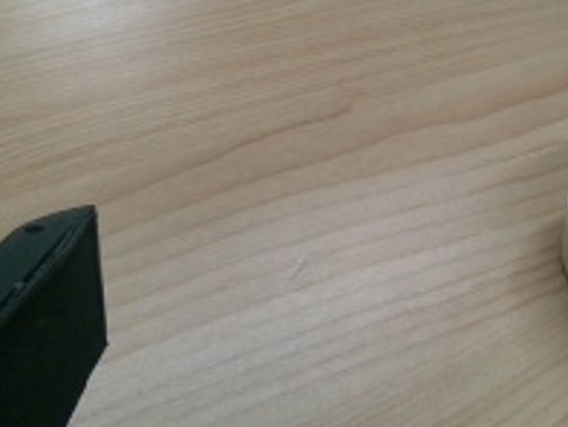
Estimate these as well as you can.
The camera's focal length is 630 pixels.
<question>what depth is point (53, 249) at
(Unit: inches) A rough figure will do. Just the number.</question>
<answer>3</answer>
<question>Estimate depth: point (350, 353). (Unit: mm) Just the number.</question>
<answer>163</answer>
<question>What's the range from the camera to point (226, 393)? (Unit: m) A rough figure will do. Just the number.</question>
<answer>0.15</answer>
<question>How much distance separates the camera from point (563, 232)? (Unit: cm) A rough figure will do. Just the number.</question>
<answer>20</answer>
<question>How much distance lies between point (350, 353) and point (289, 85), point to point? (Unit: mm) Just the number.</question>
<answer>96</answer>
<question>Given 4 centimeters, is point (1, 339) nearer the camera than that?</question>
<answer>No</answer>
